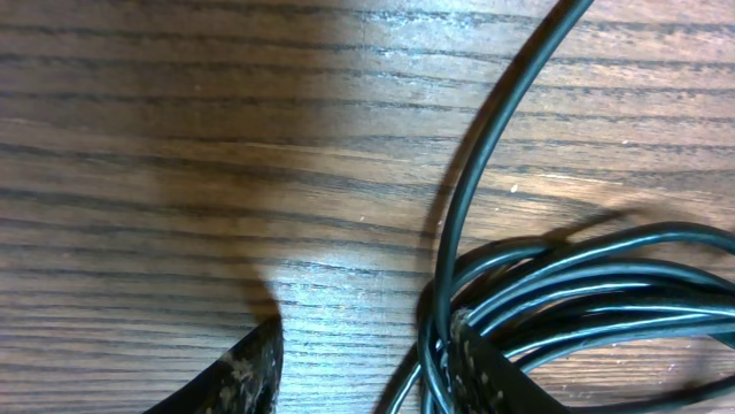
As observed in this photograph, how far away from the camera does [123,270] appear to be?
0.267 feet

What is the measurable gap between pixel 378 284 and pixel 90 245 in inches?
2.53

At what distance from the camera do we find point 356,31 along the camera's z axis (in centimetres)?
6.9

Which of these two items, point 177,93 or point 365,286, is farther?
point 365,286

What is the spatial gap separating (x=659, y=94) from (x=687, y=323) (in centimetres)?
7.3

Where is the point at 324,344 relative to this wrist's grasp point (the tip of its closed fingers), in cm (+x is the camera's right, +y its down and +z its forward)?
(-1.1, 0.3, 0.5)

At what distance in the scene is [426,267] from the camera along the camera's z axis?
95mm

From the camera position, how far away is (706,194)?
3.97 inches

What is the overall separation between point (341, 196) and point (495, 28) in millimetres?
46

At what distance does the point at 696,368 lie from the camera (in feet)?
0.443

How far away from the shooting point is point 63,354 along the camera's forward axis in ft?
0.288

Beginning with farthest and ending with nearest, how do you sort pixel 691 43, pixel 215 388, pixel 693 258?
pixel 693 258, pixel 691 43, pixel 215 388

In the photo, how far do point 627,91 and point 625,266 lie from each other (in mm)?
48

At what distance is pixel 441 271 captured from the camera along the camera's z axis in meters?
0.093

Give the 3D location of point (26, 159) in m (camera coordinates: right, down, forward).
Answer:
(-0.064, -0.009, 0.069)

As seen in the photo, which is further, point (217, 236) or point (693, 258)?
point (693, 258)

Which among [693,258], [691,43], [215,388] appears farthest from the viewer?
[693,258]

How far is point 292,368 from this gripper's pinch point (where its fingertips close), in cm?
2.3

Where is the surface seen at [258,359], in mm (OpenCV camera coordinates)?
(-23, 31, 76)

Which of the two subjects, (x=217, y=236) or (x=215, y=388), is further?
(x=217, y=236)

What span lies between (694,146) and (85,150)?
0.452 ft

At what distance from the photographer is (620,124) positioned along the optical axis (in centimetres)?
8.7

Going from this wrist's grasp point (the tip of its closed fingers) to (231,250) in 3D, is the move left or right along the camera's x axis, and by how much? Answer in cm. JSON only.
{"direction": "left", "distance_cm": 3.0}

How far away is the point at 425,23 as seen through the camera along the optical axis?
71mm

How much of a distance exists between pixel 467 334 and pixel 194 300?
0.064 meters

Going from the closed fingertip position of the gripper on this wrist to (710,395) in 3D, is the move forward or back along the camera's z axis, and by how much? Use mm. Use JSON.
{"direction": "forward", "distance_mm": 45}

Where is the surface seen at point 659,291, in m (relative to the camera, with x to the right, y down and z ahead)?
(0.085, 0.024, 0.108)
